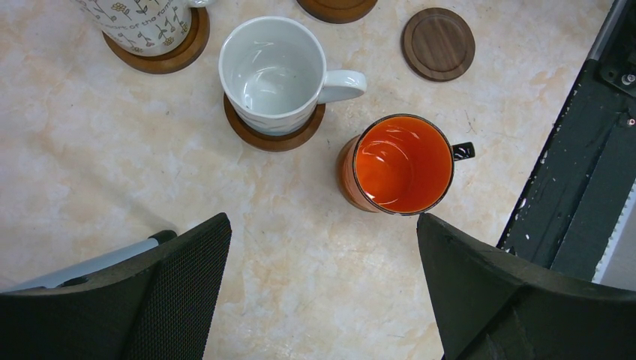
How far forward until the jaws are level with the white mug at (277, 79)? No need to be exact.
Something like 23 centimeters.
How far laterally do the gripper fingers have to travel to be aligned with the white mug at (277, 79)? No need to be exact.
Something like 5 centimeters left.
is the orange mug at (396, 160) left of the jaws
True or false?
false
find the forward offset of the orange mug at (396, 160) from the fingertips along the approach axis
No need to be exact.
17 centimeters in the pointing direction.
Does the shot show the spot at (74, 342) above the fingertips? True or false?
False.
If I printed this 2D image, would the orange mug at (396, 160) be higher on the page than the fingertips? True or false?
True.
